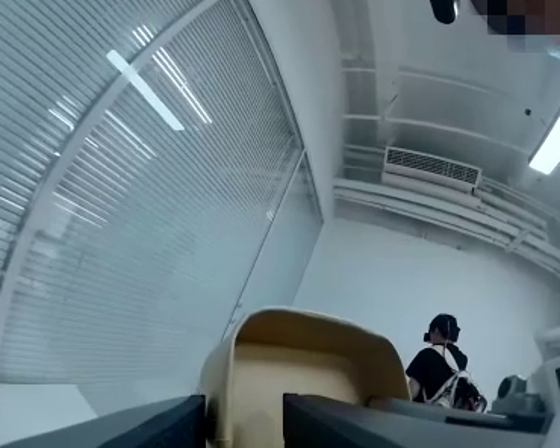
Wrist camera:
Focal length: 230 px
Q1. what depth is pixel <106, 360> at
(in m) Tell me briefly.
A1. Around 0.54 m.

Q2. Next: depth of pixel <173, 245> minus depth of pixel <47, 220>. (in m) Tell me briefly.
A2. 0.39 m more distance.

Q3. Depth estimate for pixel <418, 208>, please. (in m) Answer in a sentence.
A3. The depth is 2.32 m.

